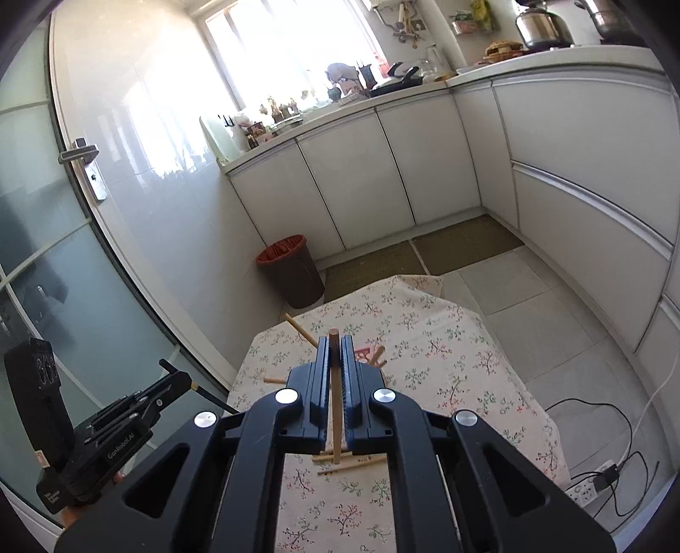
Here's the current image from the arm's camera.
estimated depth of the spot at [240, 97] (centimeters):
148
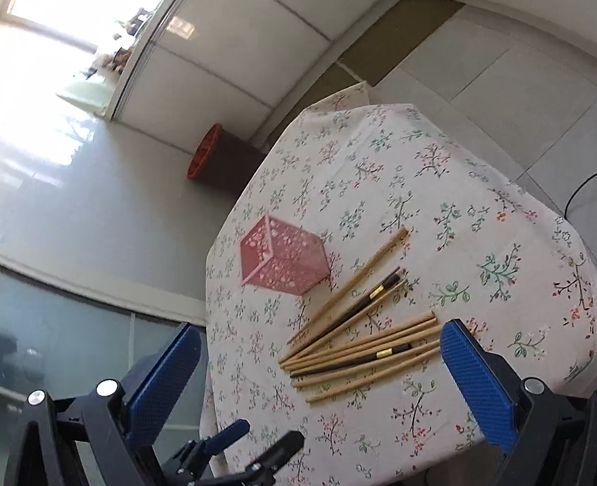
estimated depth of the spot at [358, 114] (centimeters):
47
